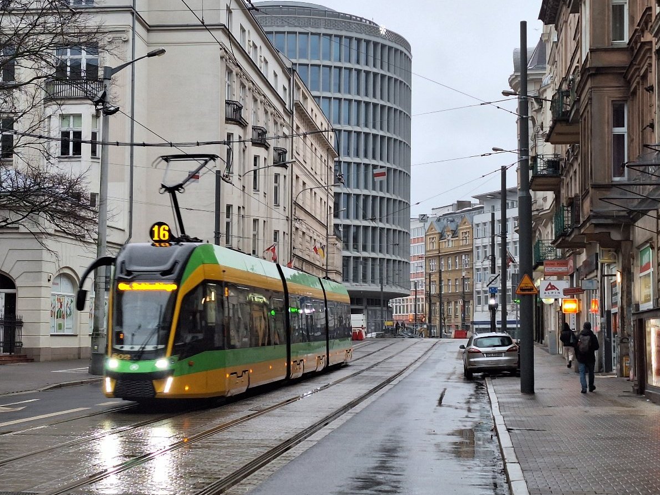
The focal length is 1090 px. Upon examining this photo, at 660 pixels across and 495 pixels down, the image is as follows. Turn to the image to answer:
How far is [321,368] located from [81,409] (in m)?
14.1

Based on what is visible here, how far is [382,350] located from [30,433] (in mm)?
45130

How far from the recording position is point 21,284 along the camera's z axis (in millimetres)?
38695

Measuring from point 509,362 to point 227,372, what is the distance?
13951 millimetres

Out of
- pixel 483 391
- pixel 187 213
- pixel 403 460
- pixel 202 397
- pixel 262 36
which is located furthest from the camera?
pixel 262 36

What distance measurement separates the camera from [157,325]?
1909cm

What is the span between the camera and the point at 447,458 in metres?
13.2

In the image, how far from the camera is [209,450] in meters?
13.5

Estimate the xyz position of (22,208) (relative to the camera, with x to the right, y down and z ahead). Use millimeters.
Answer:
(-8097, -1033, 28483)

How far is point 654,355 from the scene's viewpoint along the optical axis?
22.8 metres

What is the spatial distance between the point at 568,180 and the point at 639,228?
17.8 metres

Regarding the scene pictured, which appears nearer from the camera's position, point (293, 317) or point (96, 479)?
point (96, 479)

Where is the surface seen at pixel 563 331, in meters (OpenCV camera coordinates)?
(8.13, 2.94, 38.47)

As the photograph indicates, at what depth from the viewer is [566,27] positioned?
44417 millimetres

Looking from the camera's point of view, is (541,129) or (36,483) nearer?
(36,483)

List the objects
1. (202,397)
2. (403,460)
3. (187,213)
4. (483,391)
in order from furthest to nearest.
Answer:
(187,213) > (483,391) > (202,397) > (403,460)

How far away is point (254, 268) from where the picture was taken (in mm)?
24450

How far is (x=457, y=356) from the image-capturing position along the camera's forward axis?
52.5 m

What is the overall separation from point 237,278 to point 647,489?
13.0 meters

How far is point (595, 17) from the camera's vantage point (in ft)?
101

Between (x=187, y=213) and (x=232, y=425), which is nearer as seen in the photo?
(x=232, y=425)

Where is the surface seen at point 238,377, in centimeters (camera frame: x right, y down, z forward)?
(-186, 264, 2205)

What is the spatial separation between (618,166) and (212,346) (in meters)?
15.0
